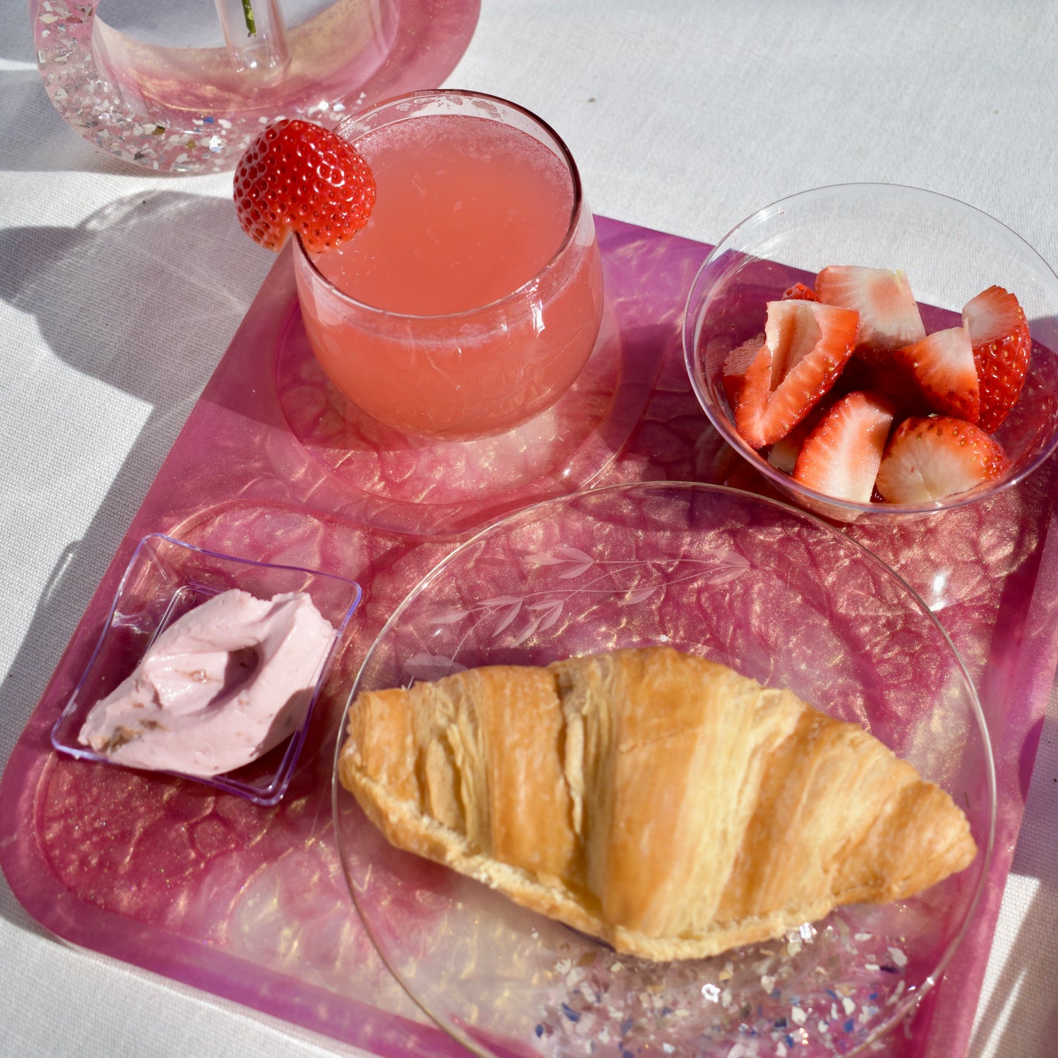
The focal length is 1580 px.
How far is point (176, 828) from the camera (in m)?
0.403
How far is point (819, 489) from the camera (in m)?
0.412
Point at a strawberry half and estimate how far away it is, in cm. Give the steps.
Position in the image: (793, 367)
Edge pixels: (746, 441), (831, 306)
Size in pixels = √((831 − 746)² + (441 − 306)²) = 160 px
True size ≈ 4.3 cm
Depth = focal length × true size ÷ size in pixels = 1580 × 4.3 ÷ 160 = 42.5 cm
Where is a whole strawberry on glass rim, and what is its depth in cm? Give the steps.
Position in the image: (302, 187)
Edge pixels: (235, 173), (373, 201)
Size in pixels = √((373 − 235)² + (201 − 173)²) = 141 px
True size ≈ 3.5 cm
Depth = focal length × true size ÷ size in pixels = 1580 × 3.5 ÷ 141 = 39.2 cm
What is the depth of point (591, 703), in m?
0.378
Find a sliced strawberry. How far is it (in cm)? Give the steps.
Position in the image: (998, 351)
Edge pixels: (996, 287), (998, 427)
Size in pixels = √((998 − 996)² + (427 − 287)²) = 140 px
True size ≈ 3.8 cm
Depth = focal length × true size ÷ size in pixels = 1580 × 3.8 ÷ 140 = 42.9 cm
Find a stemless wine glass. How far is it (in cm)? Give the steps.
Position in the image: (472, 325)
Edge pixels: (437, 436), (478, 93)
Size in pixels = √((478 − 437)² + (436 − 93)²) = 345 px
True size ≈ 9.0 cm
Depth = focal length × true size ÷ size in pixels = 1580 × 9.0 ÷ 345 = 41.2 cm
